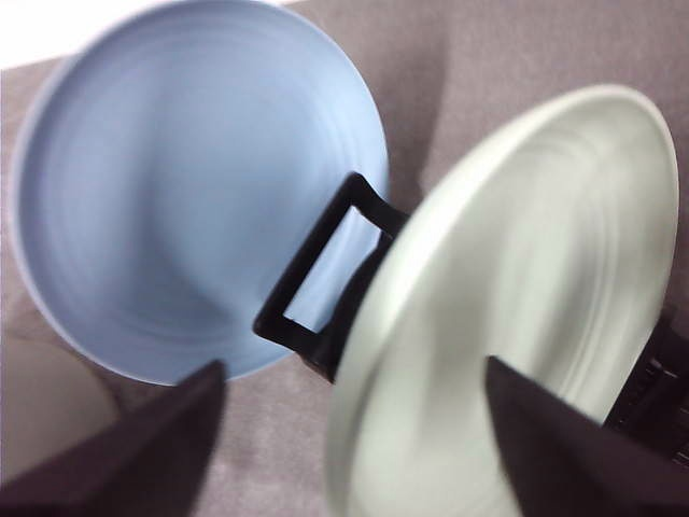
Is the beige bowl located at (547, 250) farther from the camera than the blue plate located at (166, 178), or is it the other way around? blue plate
